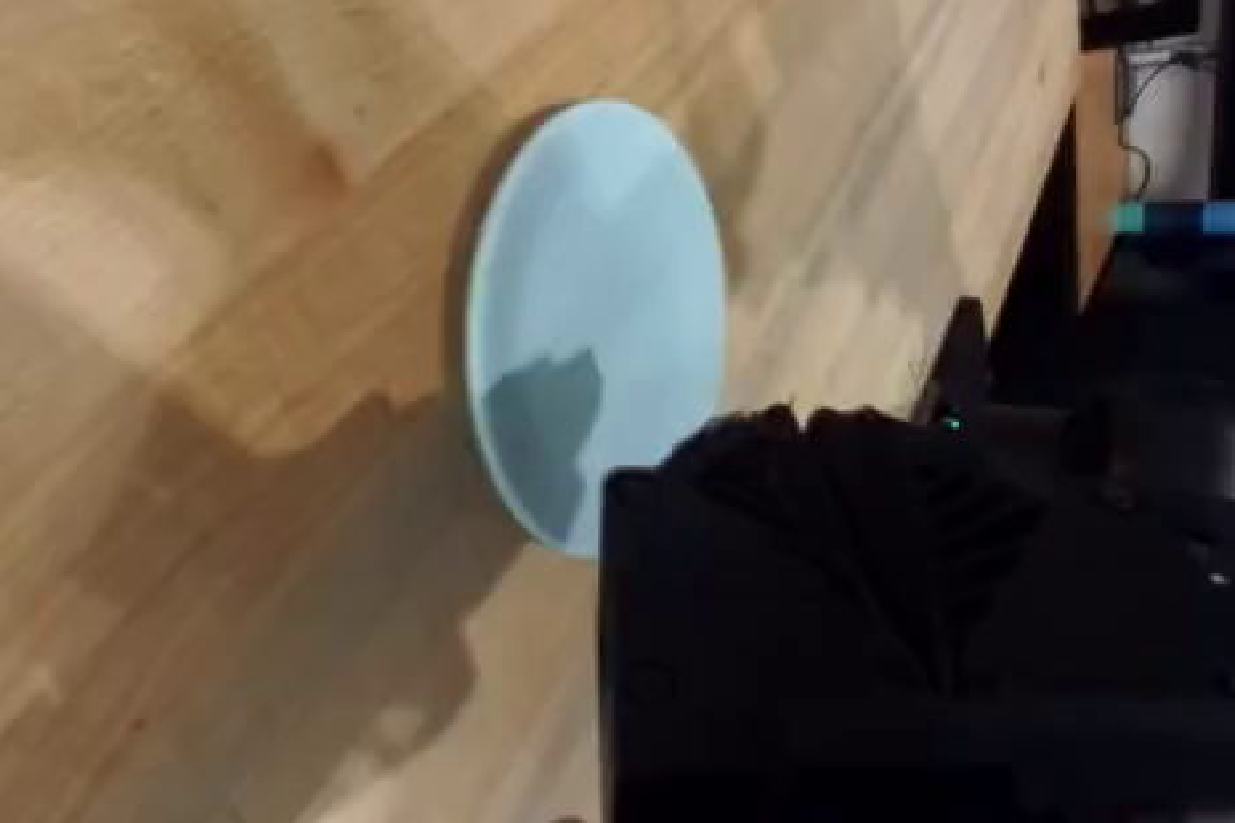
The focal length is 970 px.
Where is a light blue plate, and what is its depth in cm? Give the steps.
Location: (596, 325)
Endpoints: (594, 102), (594, 556)
Span in pixels = 556 - 102 = 454 px
Real span ≈ 11.4 cm
Depth = focal length × real span / span in pixels = 970 × 11.4 / 454 = 24.4 cm
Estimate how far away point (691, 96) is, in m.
0.286
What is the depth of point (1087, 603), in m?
0.139
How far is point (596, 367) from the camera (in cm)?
24.7
